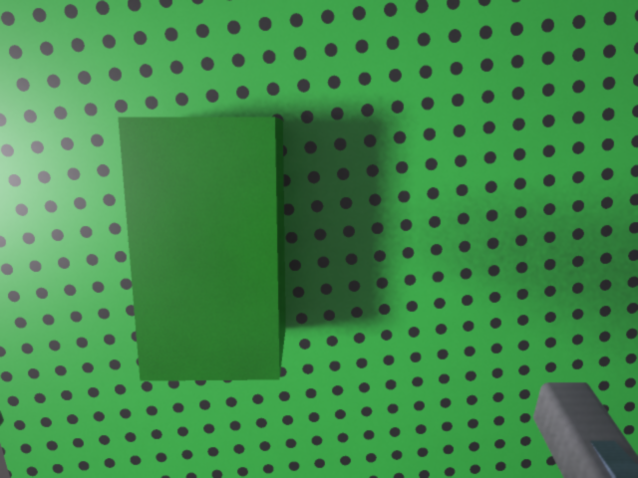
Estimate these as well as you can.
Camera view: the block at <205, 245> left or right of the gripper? left
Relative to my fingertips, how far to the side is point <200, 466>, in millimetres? 48 millimetres left
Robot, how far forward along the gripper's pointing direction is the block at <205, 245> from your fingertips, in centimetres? 7.9 centimetres
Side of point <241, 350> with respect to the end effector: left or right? left
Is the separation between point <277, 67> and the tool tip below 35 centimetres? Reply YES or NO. YES
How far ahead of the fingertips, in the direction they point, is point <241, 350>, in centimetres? 7.0 centimetres
